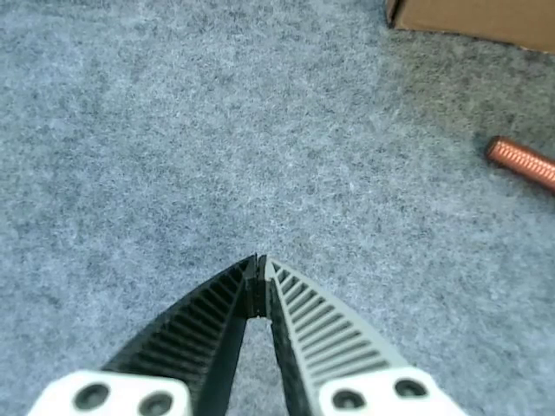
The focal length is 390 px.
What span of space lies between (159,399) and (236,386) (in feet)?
0.240

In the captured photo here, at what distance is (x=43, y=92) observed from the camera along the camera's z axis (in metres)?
0.150

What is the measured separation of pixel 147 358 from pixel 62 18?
141 mm

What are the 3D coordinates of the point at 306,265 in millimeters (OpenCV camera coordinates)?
(11, 21, 140)

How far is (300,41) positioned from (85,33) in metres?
0.084

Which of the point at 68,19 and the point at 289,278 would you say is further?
the point at 68,19

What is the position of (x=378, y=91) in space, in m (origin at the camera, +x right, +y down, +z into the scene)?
(0.038, -0.043, 0.146)

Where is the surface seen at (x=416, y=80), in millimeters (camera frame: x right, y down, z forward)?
(52, -47, 146)

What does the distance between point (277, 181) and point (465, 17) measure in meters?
0.087

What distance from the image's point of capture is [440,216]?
0.140 meters

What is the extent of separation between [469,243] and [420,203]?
0.022m

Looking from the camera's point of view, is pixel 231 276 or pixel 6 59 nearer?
pixel 231 276

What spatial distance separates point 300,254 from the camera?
141 mm

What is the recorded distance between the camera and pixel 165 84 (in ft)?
0.490

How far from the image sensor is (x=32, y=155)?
148 millimetres

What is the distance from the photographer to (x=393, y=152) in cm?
14.3

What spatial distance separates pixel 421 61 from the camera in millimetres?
147

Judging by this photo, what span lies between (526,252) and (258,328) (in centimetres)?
9.8

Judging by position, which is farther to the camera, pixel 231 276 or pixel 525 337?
pixel 525 337

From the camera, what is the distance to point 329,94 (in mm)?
147

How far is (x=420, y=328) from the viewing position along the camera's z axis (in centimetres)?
13.6
